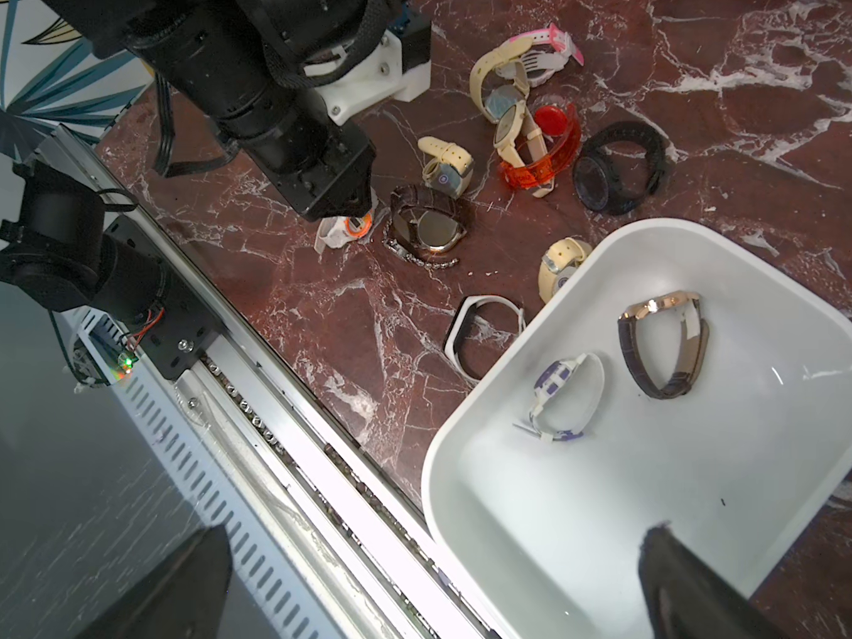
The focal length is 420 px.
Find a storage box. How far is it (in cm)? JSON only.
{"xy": [585, 557], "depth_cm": 28.3}
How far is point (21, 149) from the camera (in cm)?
55.0
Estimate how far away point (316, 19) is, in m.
0.18
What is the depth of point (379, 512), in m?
0.33
